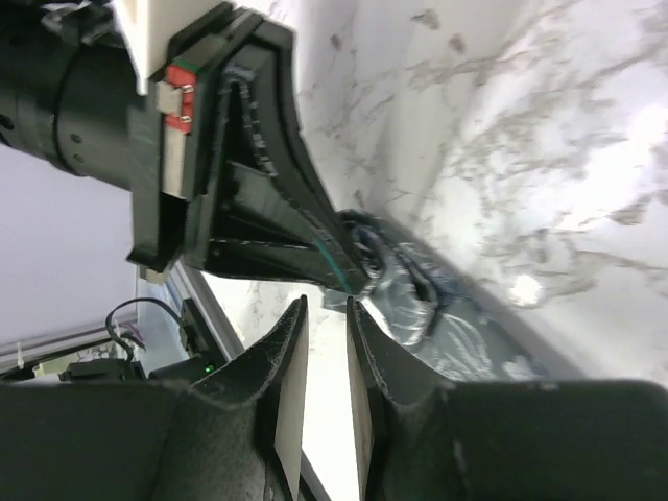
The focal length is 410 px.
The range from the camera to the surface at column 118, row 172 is 15.0 centimeters.
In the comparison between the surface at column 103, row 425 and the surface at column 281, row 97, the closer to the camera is the surface at column 103, row 425.
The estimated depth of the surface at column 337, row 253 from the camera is 18.8 centimeters.
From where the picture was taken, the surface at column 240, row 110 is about 13.7 centimeters away.
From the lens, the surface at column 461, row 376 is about 17.8 centimeters away.
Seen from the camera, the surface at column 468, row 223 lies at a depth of 17.5 centimeters.
